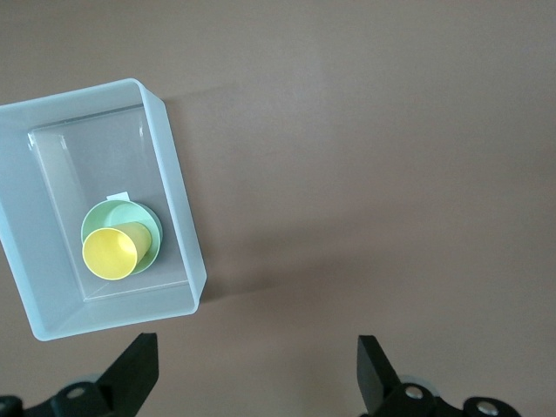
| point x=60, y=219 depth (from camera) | 56.2 cm. |
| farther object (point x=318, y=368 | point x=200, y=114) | Point x=318, y=368. |
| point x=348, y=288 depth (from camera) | 57.9 cm. |
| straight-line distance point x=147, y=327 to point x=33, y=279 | 19.7 cm. |
